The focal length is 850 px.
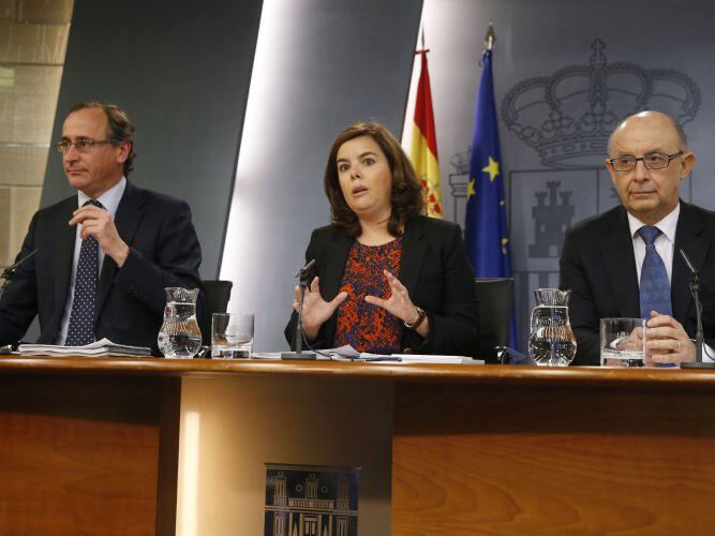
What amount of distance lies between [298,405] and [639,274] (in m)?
1.12

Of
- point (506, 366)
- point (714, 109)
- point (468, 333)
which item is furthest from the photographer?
point (714, 109)

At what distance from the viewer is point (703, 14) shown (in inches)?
158

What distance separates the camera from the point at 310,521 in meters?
1.58

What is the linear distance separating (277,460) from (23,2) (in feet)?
11.3

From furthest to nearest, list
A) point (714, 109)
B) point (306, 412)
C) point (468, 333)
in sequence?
point (714, 109)
point (468, 333)
point (306, 412)

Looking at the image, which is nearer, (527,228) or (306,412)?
(306,412)

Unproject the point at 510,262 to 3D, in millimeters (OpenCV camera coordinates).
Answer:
(728, -28, 4020)

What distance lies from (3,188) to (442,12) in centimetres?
233

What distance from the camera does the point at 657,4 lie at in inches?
160

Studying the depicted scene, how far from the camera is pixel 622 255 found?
2311 mm

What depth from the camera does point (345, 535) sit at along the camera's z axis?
156 cm

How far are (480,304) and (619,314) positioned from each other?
0.44m

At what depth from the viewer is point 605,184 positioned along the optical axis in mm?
4007

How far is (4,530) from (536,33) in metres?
3.46

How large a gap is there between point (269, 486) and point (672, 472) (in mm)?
728

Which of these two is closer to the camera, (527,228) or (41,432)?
(41,432)

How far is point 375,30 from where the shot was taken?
4.20 meters

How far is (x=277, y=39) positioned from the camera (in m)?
4.27

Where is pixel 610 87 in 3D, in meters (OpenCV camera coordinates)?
(1.21, -0.86, 4.05)

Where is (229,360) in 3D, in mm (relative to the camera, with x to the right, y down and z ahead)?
(-216, 157, 1435)

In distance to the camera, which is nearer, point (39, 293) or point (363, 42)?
point (39, 293)

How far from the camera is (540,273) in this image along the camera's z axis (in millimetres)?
4055
